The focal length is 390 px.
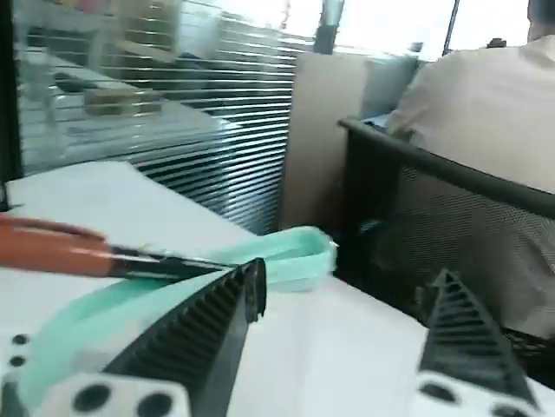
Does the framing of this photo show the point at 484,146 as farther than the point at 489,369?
Yes

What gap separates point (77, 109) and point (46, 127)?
2.55 inches

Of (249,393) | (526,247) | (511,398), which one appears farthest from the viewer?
(526,247)

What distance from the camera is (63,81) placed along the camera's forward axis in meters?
0.659

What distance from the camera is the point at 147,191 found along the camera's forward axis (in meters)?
0.599

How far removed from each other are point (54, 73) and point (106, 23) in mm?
127

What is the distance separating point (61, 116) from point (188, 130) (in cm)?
28.7

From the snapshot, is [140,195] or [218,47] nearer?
[140,195]

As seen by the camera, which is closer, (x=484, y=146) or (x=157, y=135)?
(x=484, y=146)

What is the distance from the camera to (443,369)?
8.2 cm

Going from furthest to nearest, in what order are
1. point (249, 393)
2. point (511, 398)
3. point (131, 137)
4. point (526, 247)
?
1. point (131, 137)
2. point (526, 247)
3. point (249, 393)
4. point (511, 398)

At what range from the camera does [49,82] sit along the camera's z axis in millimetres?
642

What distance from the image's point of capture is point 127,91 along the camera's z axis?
0.760 m

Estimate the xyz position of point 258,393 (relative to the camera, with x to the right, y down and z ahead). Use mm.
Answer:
(-23, 161, 343)

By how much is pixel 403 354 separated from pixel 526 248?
0.234 metres

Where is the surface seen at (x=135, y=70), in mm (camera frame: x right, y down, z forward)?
(-287, -266, 757)

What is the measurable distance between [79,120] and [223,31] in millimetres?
379

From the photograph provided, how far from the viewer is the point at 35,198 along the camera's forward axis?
0.526 metres

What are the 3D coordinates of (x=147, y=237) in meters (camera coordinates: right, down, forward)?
(-0.175, 0.037, 0.499)

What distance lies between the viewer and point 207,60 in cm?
88.2

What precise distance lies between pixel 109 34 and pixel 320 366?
65.5 cm

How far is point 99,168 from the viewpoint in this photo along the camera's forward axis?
636mm

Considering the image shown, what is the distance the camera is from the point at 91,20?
26.08 inches
